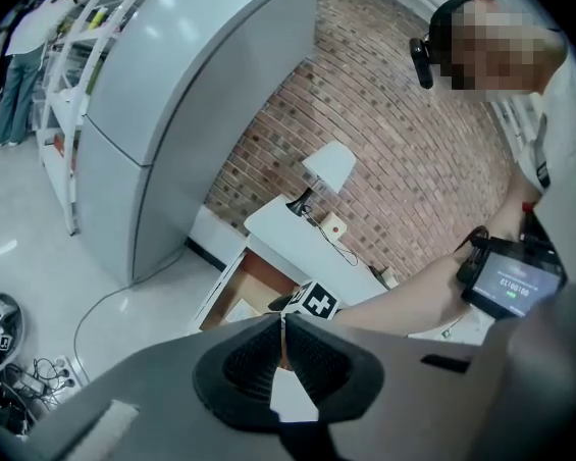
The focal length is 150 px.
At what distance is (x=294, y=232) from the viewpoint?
52.7cm

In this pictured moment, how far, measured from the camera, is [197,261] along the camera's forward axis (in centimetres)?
101.2

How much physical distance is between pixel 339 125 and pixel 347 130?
0.046 m

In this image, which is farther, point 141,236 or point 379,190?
point 379,190

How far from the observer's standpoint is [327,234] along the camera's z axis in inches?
34.00

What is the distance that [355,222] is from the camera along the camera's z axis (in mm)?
945

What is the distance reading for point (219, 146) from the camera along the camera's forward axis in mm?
648

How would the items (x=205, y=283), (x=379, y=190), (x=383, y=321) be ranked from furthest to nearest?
(x=205, y=283) > (x=379, y=190) > (x=383, y=321)

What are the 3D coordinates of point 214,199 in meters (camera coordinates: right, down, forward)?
(-0.490, -0.213, 0.962)

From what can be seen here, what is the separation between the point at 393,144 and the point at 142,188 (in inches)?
47.44

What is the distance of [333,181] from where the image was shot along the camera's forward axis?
624mm

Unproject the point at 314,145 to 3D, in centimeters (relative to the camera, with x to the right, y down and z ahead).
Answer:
(15.2, -48.1, 80.9)

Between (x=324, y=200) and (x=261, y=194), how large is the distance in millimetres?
387

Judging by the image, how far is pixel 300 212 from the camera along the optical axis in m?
0.745

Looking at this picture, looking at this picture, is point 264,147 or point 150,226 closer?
point 150,226

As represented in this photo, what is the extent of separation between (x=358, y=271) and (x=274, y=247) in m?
0.550

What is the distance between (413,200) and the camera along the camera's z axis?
85.3 centimetres
